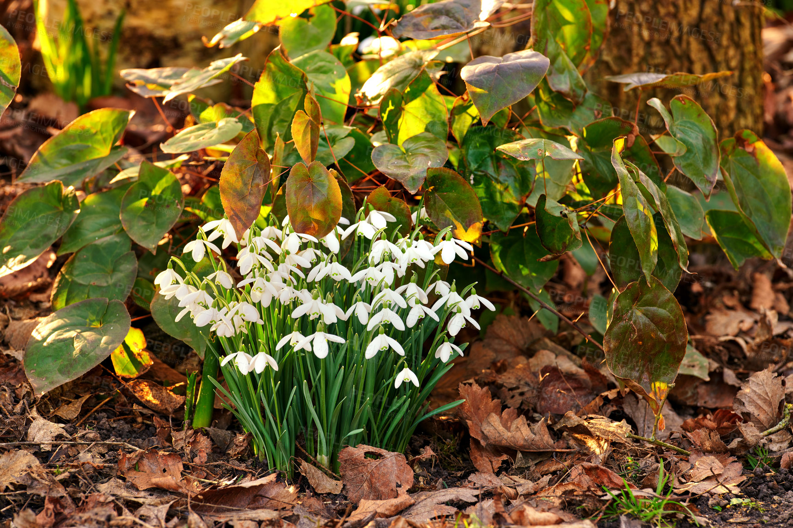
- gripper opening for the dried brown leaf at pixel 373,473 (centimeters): 6
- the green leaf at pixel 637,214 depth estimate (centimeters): 60
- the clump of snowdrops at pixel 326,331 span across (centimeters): 22
